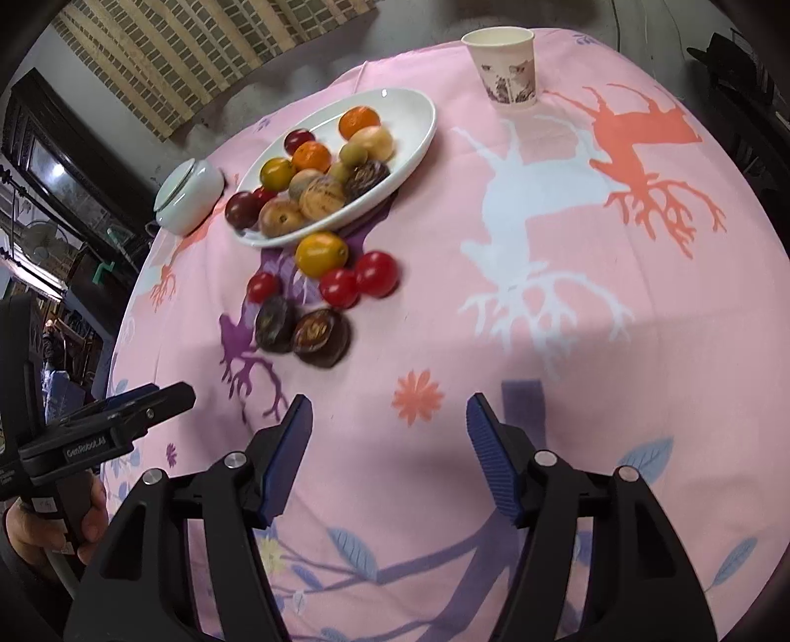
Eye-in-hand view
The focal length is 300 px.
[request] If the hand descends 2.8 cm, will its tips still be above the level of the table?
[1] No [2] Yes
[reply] [2]
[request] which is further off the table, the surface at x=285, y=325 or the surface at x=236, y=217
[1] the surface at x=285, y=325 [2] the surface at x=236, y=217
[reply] [2]
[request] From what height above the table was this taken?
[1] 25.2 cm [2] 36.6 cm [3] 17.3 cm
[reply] [3]
